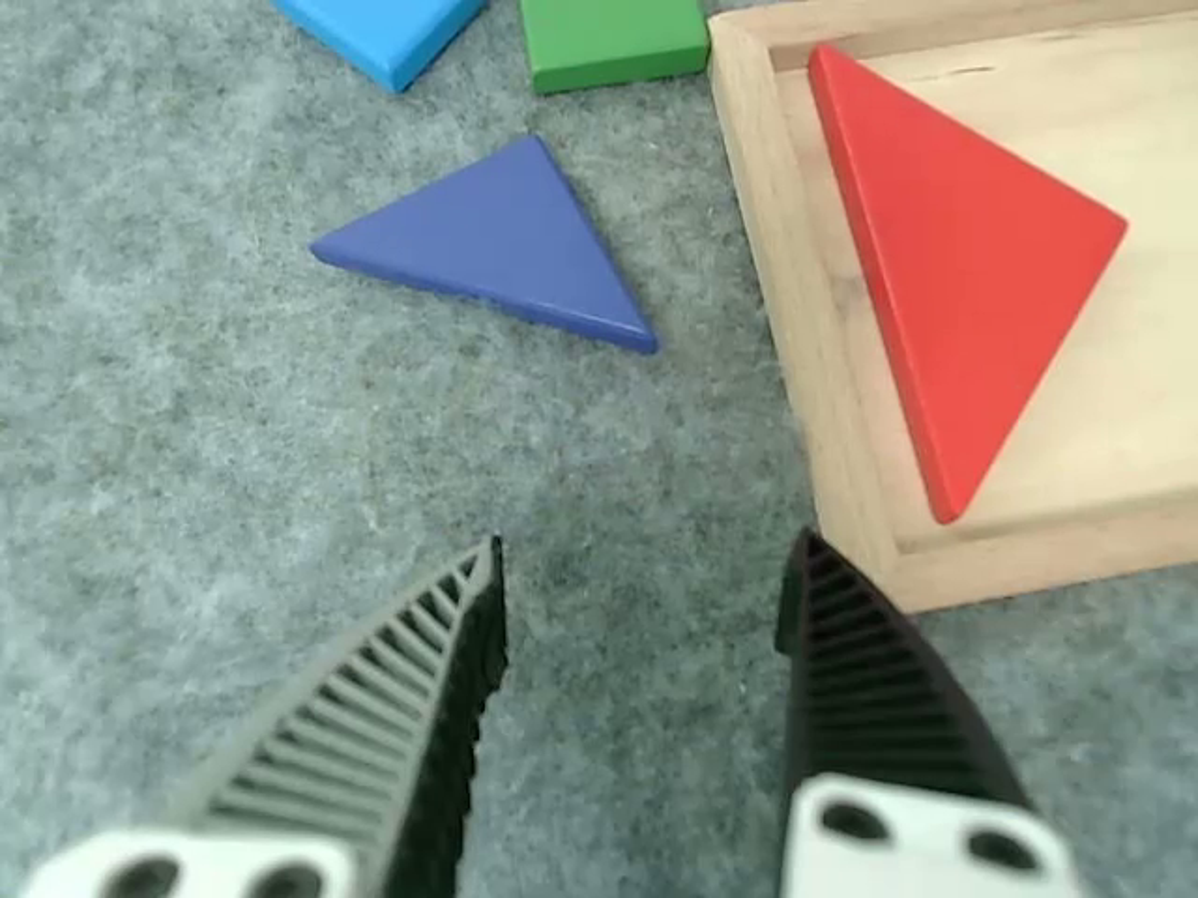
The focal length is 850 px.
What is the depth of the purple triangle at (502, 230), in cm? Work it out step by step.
Physical size ≈ 2.8 cm
Endpoints: (483, 300), (530, 134)
Apparent size = √((530 − 483)² + (300 − 134)²) = 173 px
Distance = focal length × physical size ÷ apparent size = 850 × 2.8 ÷ 173 = 13.8 cm
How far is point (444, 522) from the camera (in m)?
0.121
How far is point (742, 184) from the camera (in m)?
0.133
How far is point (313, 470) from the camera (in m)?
0.124
